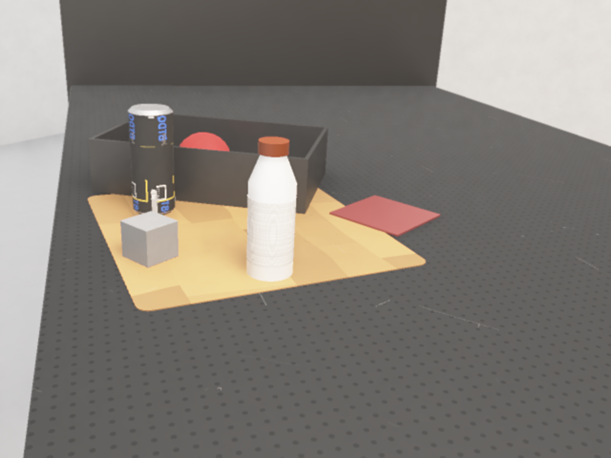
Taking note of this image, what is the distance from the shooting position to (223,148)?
2.891 ft

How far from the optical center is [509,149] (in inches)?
48.85

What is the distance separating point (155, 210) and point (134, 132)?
0.330 feet

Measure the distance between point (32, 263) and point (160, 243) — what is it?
2.025m

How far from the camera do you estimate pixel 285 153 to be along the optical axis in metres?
0.610

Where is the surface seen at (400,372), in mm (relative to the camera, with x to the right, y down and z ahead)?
(76, 116, 506)

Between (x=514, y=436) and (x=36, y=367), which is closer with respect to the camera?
(x=514, y=436)

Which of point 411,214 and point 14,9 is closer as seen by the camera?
point 411,214

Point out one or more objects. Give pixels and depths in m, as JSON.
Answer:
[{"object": "bottle", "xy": [271, 213], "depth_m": 0.616}, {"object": "block", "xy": [149, 239], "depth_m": 0.648}]

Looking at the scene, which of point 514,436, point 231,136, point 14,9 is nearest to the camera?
point 514,436

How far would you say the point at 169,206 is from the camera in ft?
2.633

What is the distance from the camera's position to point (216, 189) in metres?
0.842

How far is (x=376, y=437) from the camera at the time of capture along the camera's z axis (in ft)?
1.418

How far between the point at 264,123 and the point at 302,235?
0.981 feet

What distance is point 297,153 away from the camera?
1.008m

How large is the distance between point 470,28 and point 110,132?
320.4cm

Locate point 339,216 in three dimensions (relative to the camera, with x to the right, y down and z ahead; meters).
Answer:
(0.045, -0.017, 0.828)

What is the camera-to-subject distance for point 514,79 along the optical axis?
3.622m
